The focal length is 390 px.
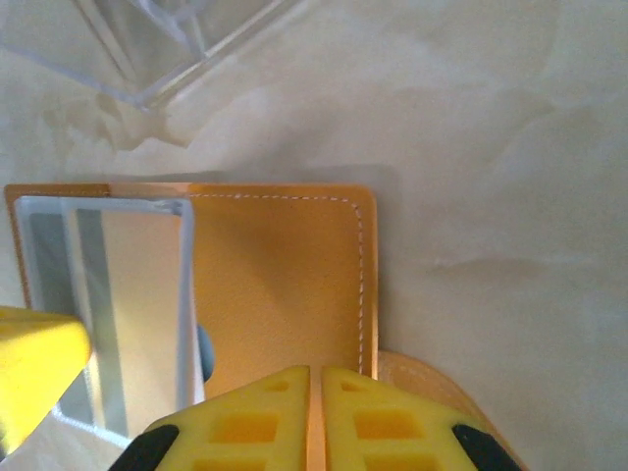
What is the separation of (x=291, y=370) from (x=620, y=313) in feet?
0.214

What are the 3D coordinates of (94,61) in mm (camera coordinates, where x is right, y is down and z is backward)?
(-75, -61, -130)

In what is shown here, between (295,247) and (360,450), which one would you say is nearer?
(360,450)

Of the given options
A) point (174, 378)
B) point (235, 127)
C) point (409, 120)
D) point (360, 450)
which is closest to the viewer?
point (360, 450)

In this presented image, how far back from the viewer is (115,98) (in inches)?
5.08

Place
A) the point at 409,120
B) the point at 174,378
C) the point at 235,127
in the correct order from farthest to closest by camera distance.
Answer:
the point at 174,378
the point at 235,127
the point at 409,120

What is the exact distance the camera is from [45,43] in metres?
0.143

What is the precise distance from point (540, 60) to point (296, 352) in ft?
0.284

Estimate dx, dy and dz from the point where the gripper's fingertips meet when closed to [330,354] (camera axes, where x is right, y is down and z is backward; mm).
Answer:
(4, -5, -8)

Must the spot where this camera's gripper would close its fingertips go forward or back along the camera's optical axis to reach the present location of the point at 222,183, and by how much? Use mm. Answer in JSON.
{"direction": "forward", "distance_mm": 19}

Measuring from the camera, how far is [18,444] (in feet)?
0.370

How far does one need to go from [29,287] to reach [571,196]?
18.8 cm

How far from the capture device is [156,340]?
0.132 m

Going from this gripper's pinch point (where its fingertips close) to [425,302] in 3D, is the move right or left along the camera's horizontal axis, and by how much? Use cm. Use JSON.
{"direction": "right", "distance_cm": 2.5}

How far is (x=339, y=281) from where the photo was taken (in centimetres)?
9.6

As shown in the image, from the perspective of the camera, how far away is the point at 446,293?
0.282ft

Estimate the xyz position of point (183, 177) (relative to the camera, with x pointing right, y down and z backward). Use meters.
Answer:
(-0.041, -0.019, -0.119)

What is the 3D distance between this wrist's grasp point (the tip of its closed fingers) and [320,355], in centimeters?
1.0

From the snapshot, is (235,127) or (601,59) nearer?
(601,59)

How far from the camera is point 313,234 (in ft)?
0.318

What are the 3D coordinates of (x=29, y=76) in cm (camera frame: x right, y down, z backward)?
(-11.3, -6.5, -15.1)

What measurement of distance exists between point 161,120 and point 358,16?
0.069 metres

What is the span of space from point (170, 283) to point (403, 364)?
0.251 feet

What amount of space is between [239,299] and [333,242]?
0.115 feet

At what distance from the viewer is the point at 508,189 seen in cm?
7.6

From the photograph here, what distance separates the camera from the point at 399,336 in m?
0.093

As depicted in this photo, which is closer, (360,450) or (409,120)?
(360,450)
